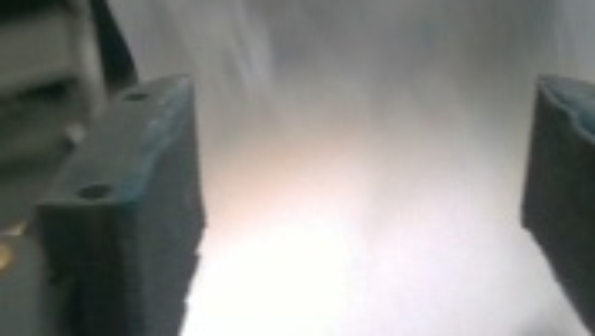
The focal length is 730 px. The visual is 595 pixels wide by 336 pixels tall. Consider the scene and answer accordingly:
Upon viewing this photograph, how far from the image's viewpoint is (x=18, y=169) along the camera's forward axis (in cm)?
185.7

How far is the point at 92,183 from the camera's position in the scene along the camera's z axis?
0.080 meters

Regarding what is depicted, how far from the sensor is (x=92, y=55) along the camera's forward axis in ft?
5.892

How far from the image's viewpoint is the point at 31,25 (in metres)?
1.737

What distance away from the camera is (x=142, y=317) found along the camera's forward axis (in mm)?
81
